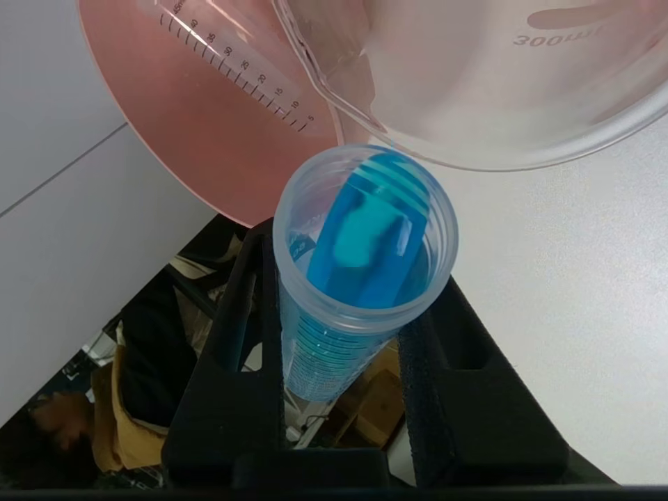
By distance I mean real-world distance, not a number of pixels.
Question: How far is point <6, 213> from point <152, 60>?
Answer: 198 mm.

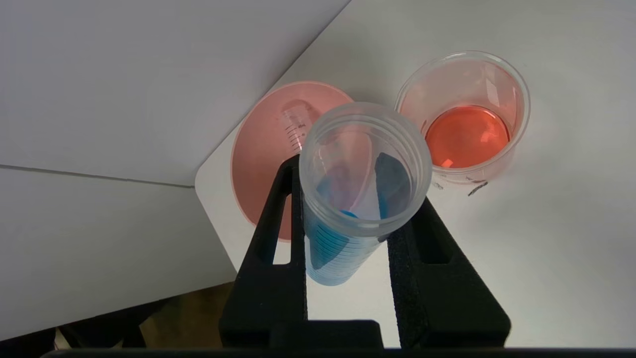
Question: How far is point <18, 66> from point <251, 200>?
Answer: 210 mm.

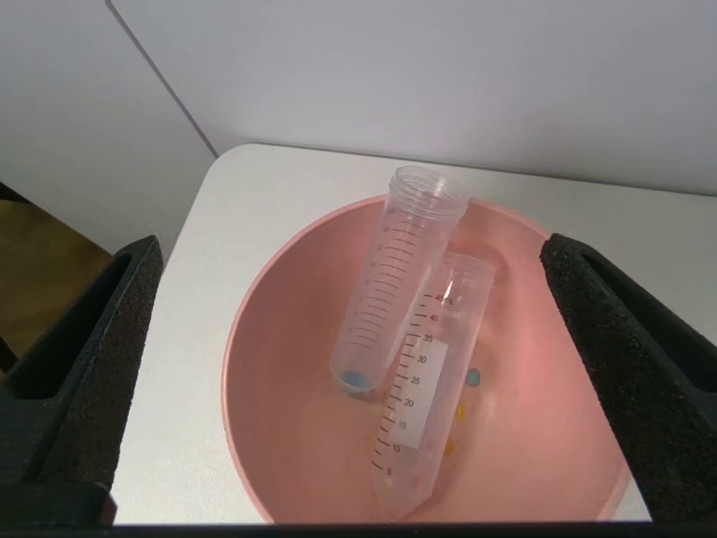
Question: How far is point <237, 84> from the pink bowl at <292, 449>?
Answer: 204 mm.

